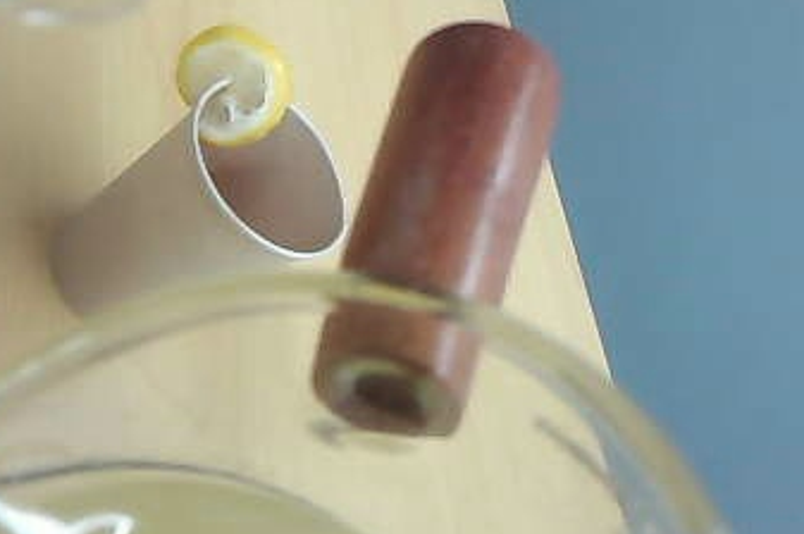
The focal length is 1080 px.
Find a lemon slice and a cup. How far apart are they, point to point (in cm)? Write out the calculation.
Lemon slice: at (232, 58), depth ~ 39.1 cm
Cup: at (196, 210), depth ~ 36.0 cm
Gap in the image plane ~ 5.3 cm
Depth gap = 39.1 - 36.0 = 3.1 cm
Straight-line distance = sqrt(gap in the image plane**2 + depth gap**2) = sqrt(5.3**2 + 3.1**2) = 6.1 cm
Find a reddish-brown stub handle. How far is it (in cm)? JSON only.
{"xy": [461, 153], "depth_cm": 10.7}
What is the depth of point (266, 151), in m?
0.424
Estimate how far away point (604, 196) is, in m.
2.206
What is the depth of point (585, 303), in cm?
77.7
